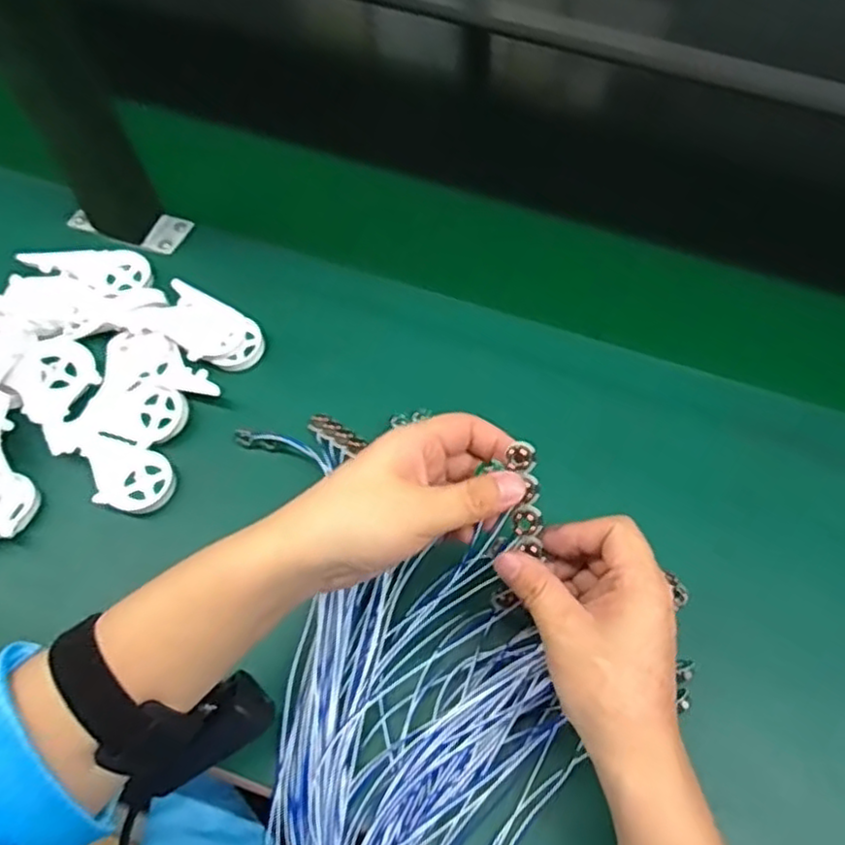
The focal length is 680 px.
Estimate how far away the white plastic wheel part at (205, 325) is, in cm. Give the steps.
Endpoints: (162, 308), (260, 360)
Actual size: about 8.8 cm
Size in the image = sqrt((260 - 162)^2 + (360 - 308)^2) = 111 px
Distance from the camera = focal length * actual size / size in the image = 680 * 8.8 / 111 = 53.9 cm
